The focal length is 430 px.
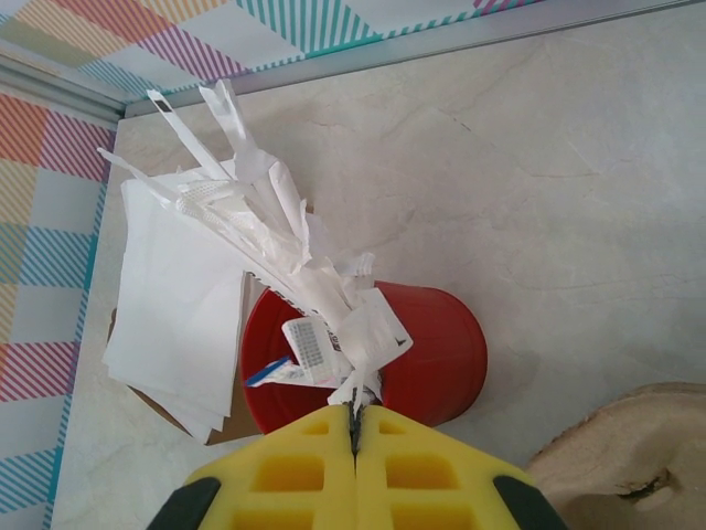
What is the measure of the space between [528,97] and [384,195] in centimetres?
11.7

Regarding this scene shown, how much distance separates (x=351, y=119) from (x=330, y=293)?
0.277 metres

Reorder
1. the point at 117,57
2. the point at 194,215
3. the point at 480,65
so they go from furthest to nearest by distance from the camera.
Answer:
the point at 117,57 > the point at 480,65 > the point at 194,215

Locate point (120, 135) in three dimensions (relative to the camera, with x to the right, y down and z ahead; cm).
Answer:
(-33.8, -19.5, 64.1)

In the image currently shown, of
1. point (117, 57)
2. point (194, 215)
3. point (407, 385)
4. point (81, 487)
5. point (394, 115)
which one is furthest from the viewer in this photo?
point (81, 487)

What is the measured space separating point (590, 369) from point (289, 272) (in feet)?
0.645

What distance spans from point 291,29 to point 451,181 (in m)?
0.210

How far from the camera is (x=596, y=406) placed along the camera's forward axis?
23.0 cm

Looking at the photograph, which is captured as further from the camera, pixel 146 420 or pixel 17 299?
pixel 17 299

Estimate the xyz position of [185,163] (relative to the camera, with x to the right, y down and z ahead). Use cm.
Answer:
(-19.4, -12.3, 51.7)

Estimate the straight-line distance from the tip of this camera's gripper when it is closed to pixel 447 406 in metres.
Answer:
0.159

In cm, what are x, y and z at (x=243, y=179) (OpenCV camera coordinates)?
(-3.0, -2.5, 12.6)

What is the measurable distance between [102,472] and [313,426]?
2.054 feet

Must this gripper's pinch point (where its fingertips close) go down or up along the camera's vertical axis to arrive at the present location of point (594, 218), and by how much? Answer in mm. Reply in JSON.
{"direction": "up", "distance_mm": 62}

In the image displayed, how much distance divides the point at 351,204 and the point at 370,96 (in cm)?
8.9

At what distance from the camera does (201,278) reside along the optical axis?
0.362 metres

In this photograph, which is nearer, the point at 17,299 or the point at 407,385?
the point at 407,385

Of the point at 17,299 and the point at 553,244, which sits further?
the point at 17,299

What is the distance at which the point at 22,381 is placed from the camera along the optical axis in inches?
25.54

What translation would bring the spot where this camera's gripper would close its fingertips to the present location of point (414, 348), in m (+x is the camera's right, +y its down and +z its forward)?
(0.030, 0.004, 0.114)

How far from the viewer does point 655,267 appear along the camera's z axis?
220mm

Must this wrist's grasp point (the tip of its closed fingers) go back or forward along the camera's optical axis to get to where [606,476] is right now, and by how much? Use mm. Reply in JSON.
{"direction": "forward", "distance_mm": 61}

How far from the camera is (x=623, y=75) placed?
239 millimetres

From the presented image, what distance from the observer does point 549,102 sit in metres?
0.262

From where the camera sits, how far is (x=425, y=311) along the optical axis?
235 mm

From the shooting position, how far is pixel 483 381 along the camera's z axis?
268mm

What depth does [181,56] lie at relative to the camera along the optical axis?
1.553 ft
